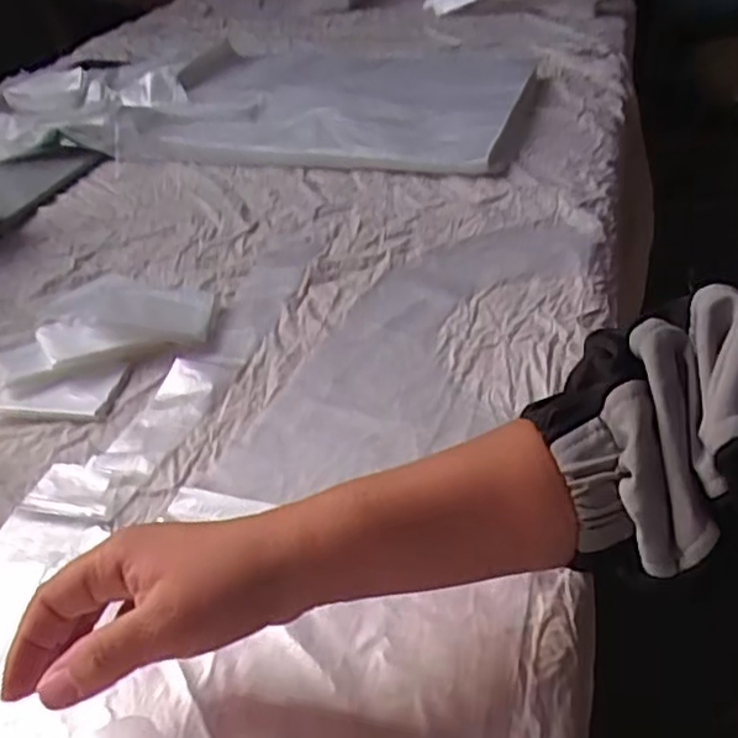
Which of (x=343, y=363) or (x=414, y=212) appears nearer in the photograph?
(x=343, y=363)

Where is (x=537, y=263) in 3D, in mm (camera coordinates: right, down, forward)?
(142, -89, 633)

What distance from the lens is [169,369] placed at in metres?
0.557

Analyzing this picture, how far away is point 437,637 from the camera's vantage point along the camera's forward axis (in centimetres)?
37.3

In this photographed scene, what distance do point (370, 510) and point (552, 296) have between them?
34.5cm

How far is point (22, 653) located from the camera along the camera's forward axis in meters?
0.299

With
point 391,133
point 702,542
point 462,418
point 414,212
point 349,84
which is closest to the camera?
point 702,542

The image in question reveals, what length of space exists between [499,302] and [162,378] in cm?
26.6

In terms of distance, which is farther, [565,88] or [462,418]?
[565,88]

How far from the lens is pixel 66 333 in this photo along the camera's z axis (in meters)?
0.583

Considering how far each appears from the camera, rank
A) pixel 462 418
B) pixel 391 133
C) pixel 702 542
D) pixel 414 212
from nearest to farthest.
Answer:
pixel 702 542 < pixel 462 418 < pixel 414 212 < pixel 391 133

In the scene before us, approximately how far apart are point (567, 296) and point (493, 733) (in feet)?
1.150

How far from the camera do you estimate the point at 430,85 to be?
0.944m

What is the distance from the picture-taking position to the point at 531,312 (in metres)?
0.576

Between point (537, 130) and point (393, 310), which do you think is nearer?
point (393, 310)

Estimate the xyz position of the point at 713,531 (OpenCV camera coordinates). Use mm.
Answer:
(135, 63, 292)

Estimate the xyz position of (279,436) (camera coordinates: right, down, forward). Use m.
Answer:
(-0.060, 0.045, 0.498)

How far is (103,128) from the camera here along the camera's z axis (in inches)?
35.02

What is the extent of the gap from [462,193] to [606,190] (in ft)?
0.463

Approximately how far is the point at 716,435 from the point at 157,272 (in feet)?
1.734

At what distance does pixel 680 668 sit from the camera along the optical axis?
0.496 metres

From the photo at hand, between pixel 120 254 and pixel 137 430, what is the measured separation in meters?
0.269

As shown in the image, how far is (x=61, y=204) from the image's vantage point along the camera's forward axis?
2.675 ft
